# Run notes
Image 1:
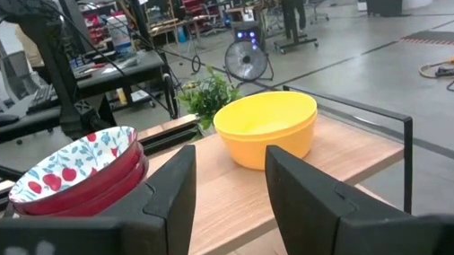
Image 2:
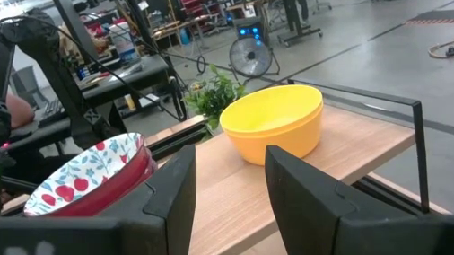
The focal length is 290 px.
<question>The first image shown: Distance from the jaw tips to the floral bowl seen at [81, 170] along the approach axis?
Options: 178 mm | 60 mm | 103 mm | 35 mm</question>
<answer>178 mm</answer>
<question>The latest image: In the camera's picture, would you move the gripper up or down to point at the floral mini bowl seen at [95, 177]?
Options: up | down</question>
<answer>down</answer>
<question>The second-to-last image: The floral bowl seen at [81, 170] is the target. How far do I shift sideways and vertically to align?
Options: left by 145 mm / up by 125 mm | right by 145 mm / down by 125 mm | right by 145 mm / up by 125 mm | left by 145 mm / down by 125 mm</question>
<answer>left by 145 mm / down by 125 mm</answer>
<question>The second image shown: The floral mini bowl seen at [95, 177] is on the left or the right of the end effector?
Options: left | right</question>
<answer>left</answer>
